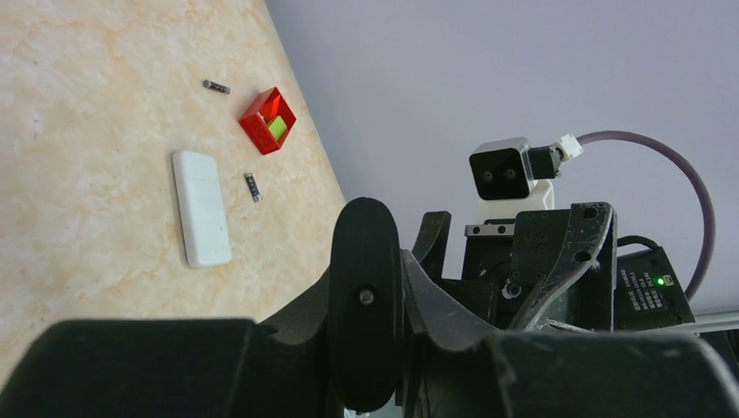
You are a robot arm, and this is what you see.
Where along the depth axis is the point at <122, 252>, counting from the camera? No need to be exact.
About 35 cm
Less than 29 cm from the camera: is that where the point at <602, 293> is? Reply YES or NO.
YES
How far is it from the point at <260, 280> over to the point at <327, 48>? No need to be exact.
About 50 cm
Distance of the point at <172, 145> from the lens? No need to be exact.
About 43 cm
